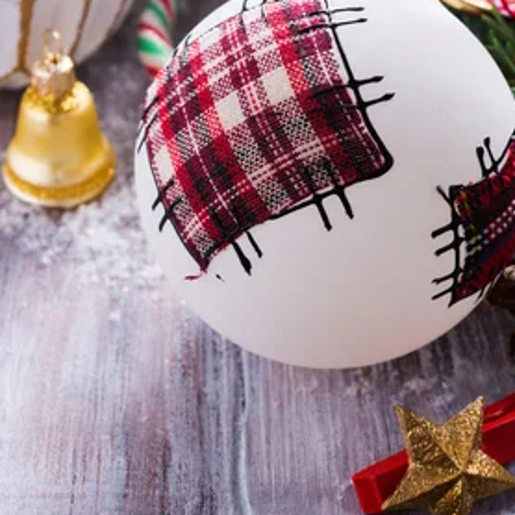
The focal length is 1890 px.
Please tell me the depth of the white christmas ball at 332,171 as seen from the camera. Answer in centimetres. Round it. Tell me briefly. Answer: Roughly 36cm from the viewpoint.
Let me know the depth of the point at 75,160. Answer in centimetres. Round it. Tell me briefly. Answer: 43cm, roughly.
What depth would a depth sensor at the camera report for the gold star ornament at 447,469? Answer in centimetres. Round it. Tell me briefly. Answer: Maybe 37cm.
